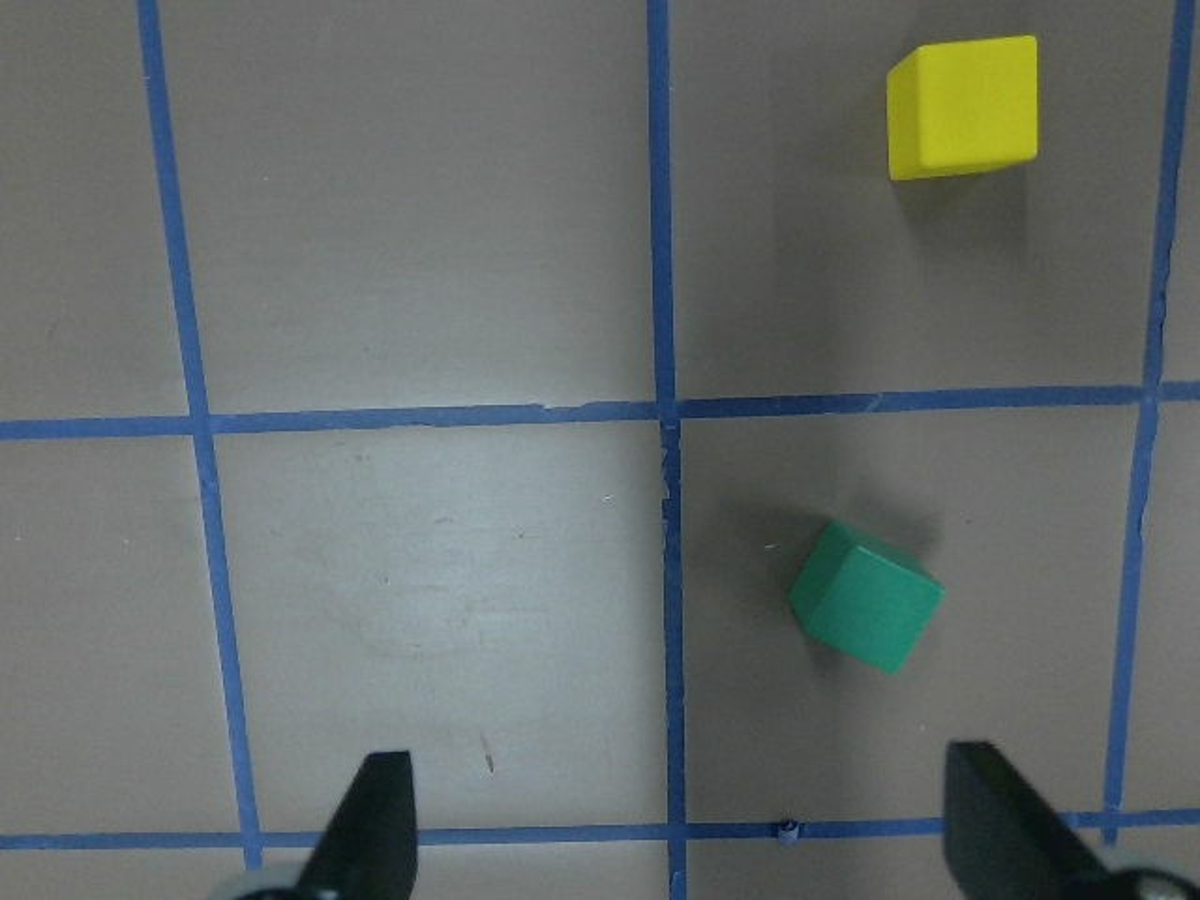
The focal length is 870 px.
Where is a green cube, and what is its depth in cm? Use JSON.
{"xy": [865, 599], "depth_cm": 40.7}
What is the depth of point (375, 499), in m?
0.452
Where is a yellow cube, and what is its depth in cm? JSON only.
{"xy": [964, 94], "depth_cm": 36.4}
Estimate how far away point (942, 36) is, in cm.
40.5
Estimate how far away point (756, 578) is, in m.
0.458
